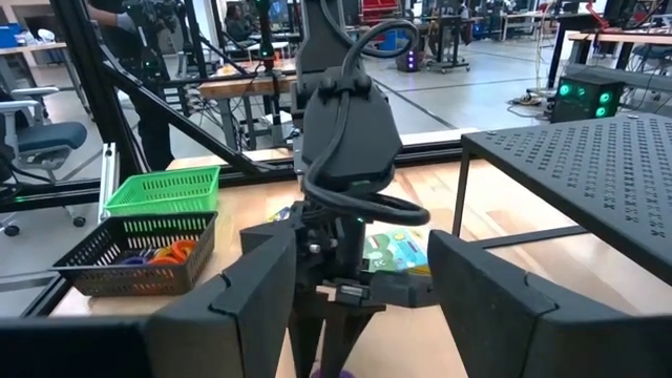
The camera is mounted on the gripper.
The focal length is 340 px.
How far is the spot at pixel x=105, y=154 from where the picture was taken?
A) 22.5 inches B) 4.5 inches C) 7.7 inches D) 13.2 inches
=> A
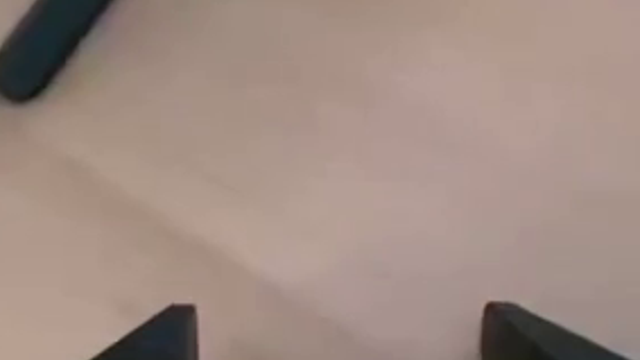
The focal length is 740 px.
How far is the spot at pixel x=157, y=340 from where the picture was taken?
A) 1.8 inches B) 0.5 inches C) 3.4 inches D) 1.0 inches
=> C
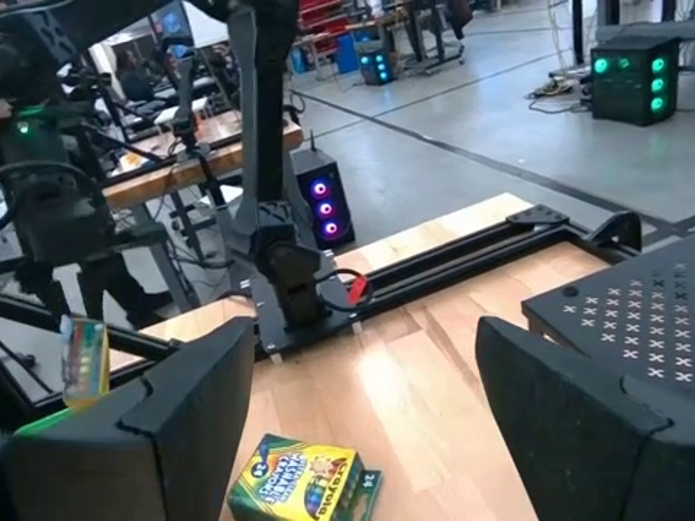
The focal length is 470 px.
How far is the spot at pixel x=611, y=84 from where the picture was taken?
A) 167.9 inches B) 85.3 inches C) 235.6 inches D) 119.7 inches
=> D
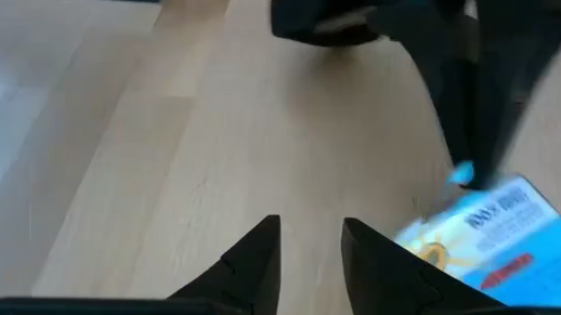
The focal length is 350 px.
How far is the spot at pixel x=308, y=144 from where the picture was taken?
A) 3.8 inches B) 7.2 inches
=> B
